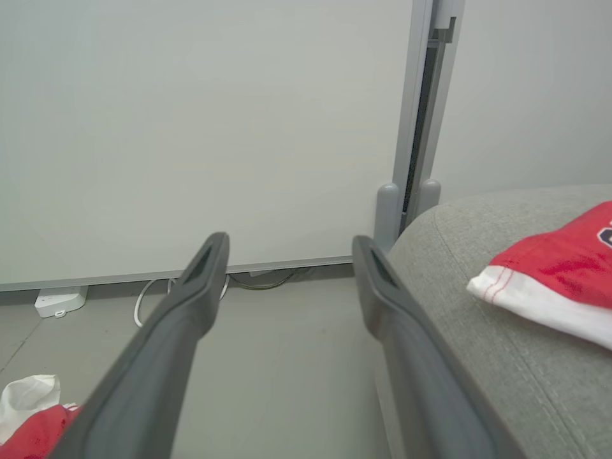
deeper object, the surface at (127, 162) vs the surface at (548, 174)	The surface at (548, 174)
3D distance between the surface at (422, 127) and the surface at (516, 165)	207 mm
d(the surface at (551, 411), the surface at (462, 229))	159 mm
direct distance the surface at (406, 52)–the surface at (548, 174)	378 mm
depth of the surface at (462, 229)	283 mm
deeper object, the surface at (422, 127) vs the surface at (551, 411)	The surface at (422, 127)
